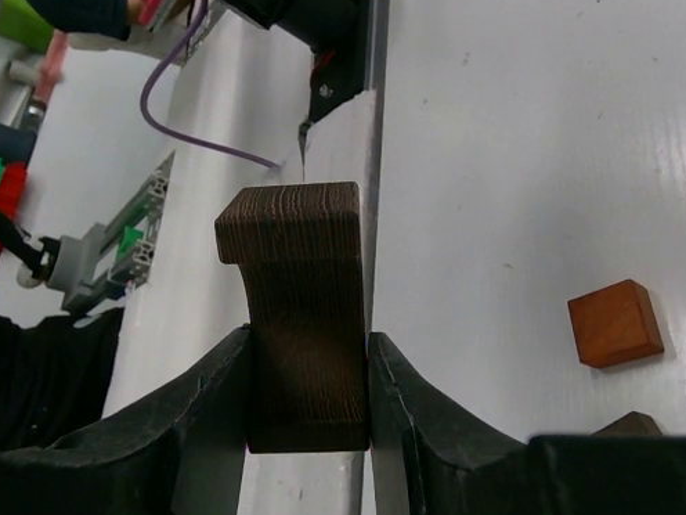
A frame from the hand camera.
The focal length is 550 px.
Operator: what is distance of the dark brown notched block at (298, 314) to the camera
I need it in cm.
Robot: About 13.4 cm.
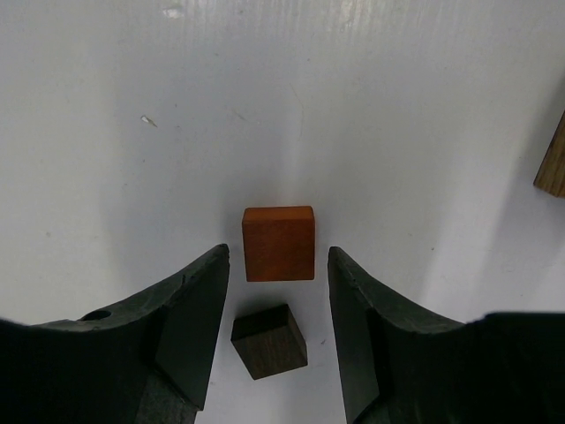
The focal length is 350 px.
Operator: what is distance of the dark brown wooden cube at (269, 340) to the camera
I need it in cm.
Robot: About 16.5 cm.
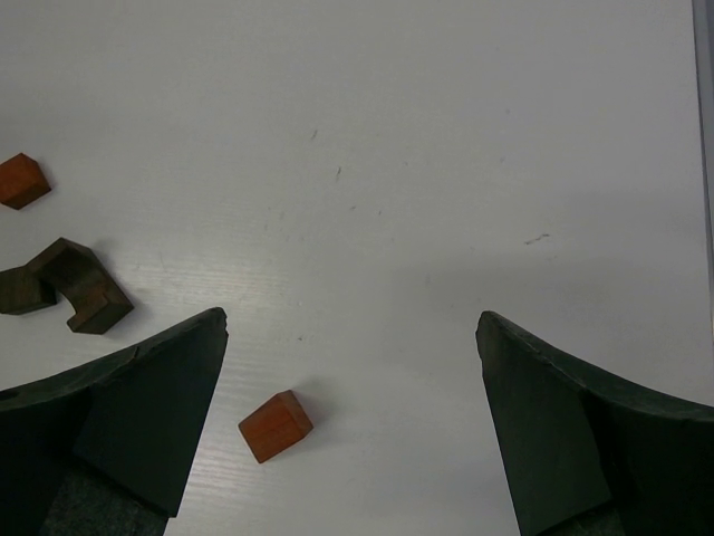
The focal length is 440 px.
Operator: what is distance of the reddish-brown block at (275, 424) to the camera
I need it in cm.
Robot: About 26.1 cm.
